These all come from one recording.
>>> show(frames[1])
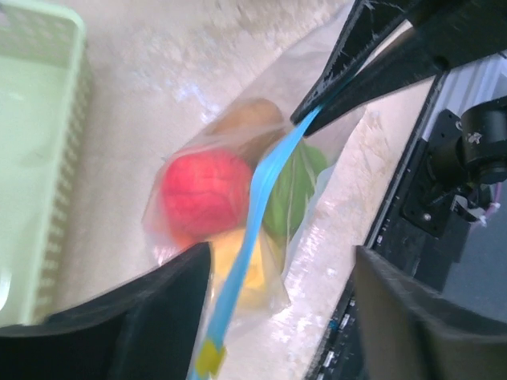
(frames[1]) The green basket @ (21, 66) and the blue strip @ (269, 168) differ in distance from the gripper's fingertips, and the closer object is the blue strip.
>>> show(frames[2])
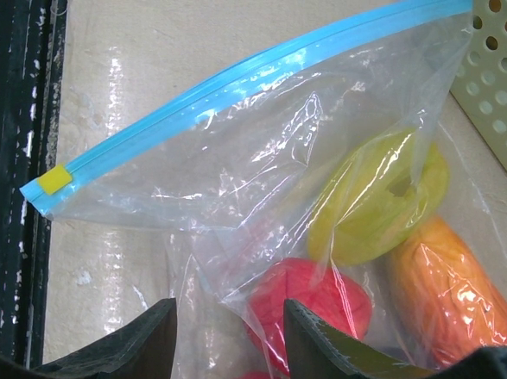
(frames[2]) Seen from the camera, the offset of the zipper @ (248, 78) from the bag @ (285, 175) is 2.0 cm to the left, 3.9 cm up and 3.0 cm back.
